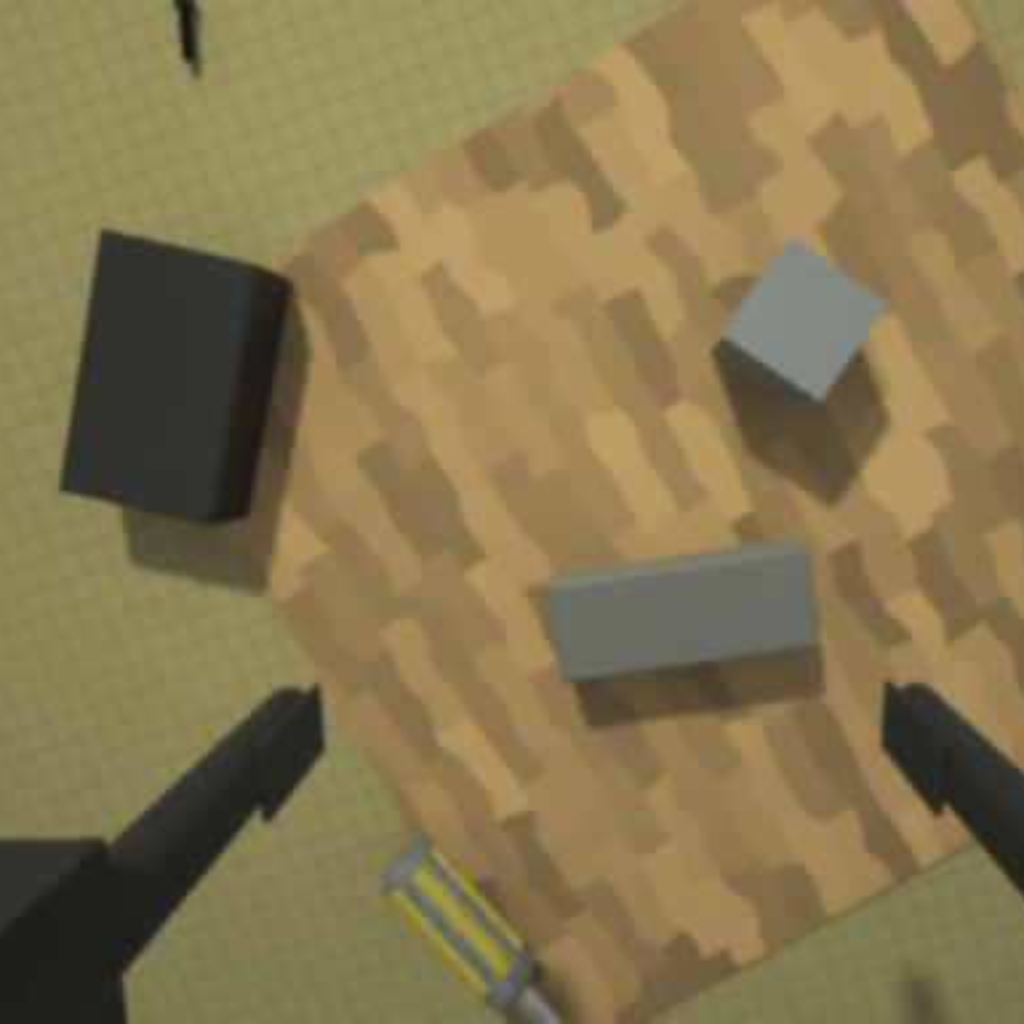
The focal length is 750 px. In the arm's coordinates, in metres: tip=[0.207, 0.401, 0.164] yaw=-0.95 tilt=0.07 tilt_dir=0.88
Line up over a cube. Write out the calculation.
Cube: at (798, 326)
Going straight down, the gripper lands at: (609, 604)
Gap right in the image ≈ 0.054 m
Gap up in the image ≈ 0.083 m
Image right, in the arm's axes = (cos(yaw), sin(yaw)) = (cos(-0.95), sin(-0.95)) = (0.582, -0.813)
Image up, in the arm's axes = (-sin(yaw), cos(yaw)) = (0.813, 0.582)
Move = gap right * image right + gap up * image up = 0.054 * (0.582, -0.813) + 0.083 * (0.813, 0.582) = (0.099, 0.004) m
Target = tip + move = (0.207, 0.401) + (0.099, 0.004) = (0.306, 0.405) m
Length of the move = sqrt(0.099^2 + 0.004^2) = 0.099 m
Lined up before moving (within 0.02 m)? 0.099 >= 0.02, so no
